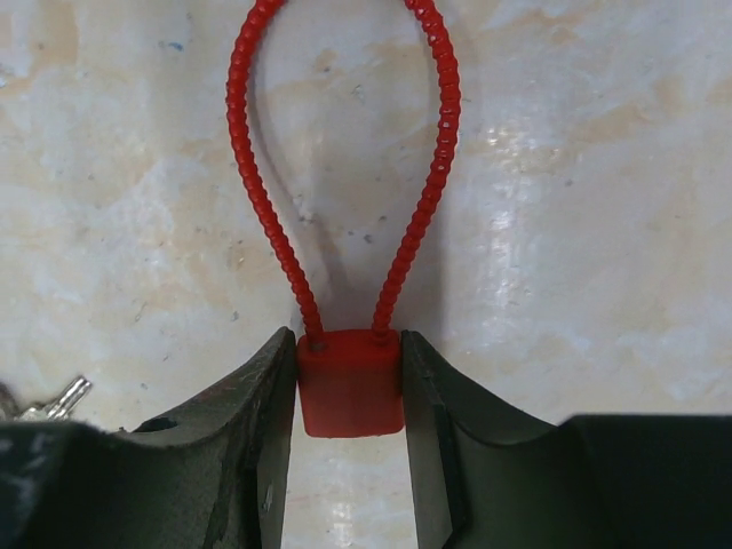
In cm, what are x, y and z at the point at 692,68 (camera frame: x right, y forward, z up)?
(8.6, 11.7, 5.5)

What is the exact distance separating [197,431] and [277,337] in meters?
0.06

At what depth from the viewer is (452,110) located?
0.396 feet

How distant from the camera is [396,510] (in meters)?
0.18

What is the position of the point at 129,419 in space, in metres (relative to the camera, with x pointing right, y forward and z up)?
(-0.094, 0.176, -0.056)

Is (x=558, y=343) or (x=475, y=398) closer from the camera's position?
(x=475, y=398)

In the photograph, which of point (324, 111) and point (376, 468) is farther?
point (376, 468)

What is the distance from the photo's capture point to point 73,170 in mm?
140

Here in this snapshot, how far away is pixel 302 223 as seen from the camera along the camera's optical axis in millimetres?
141

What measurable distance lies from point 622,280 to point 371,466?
0.370 ft

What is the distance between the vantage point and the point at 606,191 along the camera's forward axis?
0.13 metres

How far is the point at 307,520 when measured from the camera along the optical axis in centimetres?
18.9

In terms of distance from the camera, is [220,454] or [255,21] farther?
[255,21]

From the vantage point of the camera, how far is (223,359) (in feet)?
0.53

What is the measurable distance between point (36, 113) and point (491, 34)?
0.14 meters

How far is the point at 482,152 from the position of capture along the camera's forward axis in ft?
0.42

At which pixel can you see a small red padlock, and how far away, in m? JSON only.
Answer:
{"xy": [349, 389], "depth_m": 0.138}

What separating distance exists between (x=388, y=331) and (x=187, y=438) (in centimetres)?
8.3
